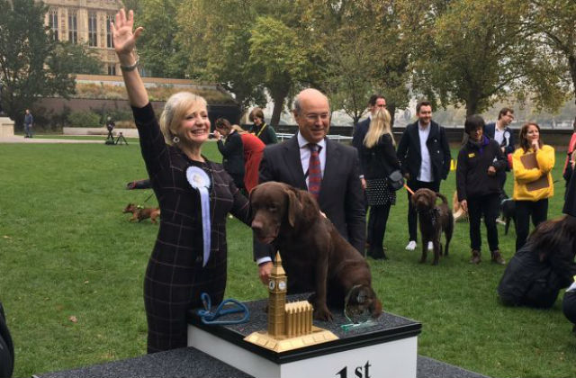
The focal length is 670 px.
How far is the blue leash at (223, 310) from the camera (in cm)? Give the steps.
Edge pixels: (198, 309), (249, 319)
True size: about 26.2 cm
Size in pixels = sqrt((249 - 198)^2 + (319 - 309)^2) = 52 px
Distance = focal length * true size / size in pixels = 670 * 26.2 / 52 = 337.6 cm
